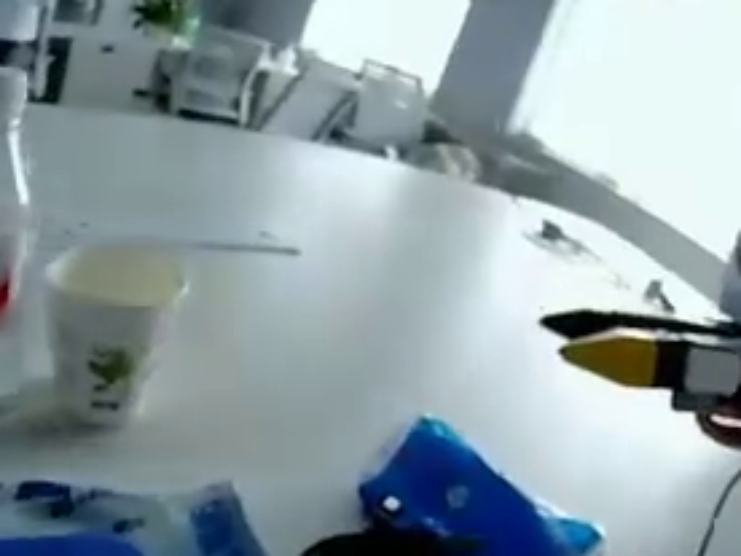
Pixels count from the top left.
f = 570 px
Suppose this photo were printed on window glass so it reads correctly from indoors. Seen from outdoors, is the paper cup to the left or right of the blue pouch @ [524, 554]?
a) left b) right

b

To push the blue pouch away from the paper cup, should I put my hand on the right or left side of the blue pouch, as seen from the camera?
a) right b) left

b

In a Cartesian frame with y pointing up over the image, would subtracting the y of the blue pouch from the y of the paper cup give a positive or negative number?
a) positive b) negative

a

